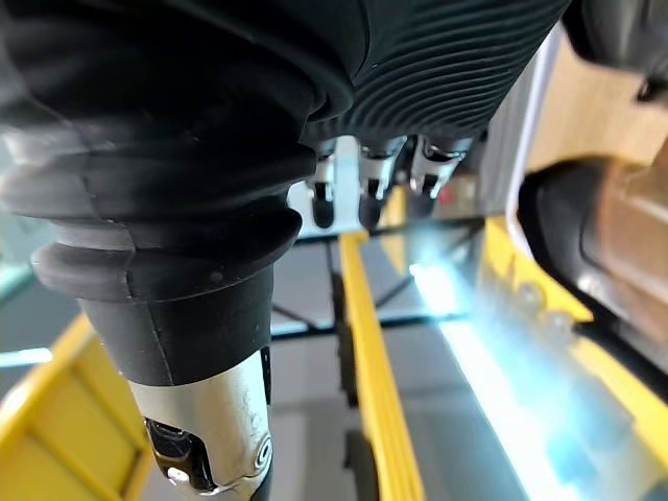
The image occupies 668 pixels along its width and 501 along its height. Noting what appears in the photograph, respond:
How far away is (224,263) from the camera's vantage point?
0.065 m

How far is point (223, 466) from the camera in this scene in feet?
0.294

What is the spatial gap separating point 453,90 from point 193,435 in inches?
4.74

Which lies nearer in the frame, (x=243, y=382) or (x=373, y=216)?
(x=243, y=382)

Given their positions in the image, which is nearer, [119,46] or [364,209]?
[119,46]

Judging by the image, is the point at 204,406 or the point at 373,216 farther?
the point at 373,216

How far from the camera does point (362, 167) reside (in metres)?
0.173

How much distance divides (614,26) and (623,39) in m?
0.016

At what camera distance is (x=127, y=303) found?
0.210 feet

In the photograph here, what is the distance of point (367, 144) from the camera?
0.489 feet

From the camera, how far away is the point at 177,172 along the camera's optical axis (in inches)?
2.15

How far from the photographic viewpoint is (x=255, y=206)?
70mm

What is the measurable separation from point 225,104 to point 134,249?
0.033 metres

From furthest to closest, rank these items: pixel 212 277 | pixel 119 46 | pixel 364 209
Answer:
pixel 364 209
pixel 212 277
pixel 119 46

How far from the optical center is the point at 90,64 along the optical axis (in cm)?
4.2

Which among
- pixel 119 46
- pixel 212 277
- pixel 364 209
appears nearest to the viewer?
pixel 119 46

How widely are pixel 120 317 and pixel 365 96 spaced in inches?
3.27

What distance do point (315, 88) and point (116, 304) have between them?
6.0 cm

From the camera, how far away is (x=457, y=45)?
3.05 inches

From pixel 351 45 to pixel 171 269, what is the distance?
0.184 feet

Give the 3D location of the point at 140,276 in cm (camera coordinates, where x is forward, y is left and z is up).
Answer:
(6.1, 3.5, -0.2)

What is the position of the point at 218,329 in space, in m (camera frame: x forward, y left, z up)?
(0.074, 0.025, -0.016)

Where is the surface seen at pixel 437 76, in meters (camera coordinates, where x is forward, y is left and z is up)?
(0.086, -0.031, 0.051)
